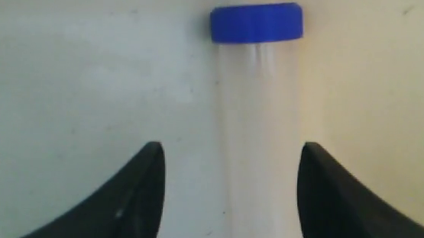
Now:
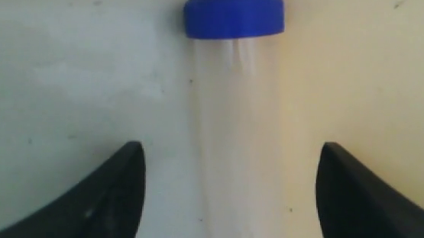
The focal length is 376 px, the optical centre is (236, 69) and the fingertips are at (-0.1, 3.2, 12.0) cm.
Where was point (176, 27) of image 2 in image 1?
[203, 34]
